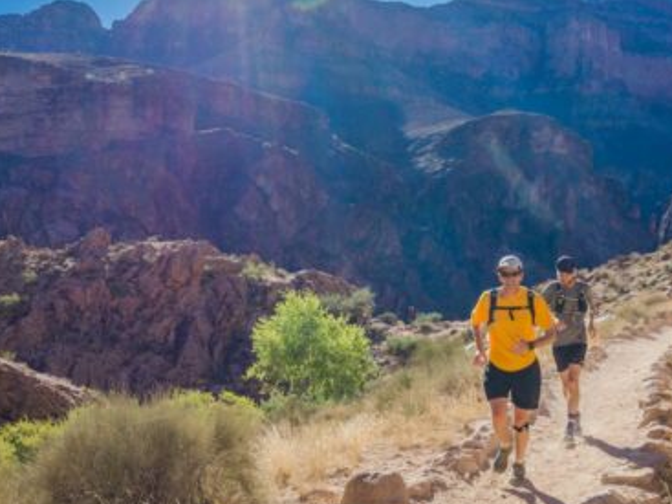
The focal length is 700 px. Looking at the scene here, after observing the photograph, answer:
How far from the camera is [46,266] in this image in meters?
42.9

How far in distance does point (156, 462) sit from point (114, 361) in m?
32.9

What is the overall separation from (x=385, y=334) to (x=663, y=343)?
24626 mm

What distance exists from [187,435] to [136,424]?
424 millimetres

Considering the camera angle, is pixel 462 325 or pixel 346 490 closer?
pixel 346 490

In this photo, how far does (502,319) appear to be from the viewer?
6280 millimetres

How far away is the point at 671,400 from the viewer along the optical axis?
863 cm

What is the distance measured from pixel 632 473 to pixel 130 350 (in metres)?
34.7

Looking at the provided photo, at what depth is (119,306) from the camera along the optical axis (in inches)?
1549

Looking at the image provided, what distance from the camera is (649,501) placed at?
5382 millimetres

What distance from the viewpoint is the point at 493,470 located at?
666cm

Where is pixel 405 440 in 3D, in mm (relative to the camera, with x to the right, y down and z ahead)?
(851, 2282, 8441)

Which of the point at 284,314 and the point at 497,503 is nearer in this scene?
the point at 497,503

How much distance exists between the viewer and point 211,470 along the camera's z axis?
19.4ft

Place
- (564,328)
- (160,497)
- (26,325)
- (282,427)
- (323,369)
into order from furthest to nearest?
(26,325) > (323,369) > (282,427) > (564,328) > (160,497)

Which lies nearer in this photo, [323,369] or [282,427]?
[282,427]

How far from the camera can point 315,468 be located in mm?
7103

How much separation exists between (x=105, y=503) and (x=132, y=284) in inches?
1425

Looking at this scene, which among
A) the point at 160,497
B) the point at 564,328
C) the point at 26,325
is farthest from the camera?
the point at 26,325

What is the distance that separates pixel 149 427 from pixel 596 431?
5.25 metres

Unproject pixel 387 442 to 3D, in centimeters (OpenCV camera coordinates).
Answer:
(64, 233, 855)

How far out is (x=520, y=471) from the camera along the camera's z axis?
641 cm

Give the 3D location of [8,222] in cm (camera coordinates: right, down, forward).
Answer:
(-3604, -321, 8226)
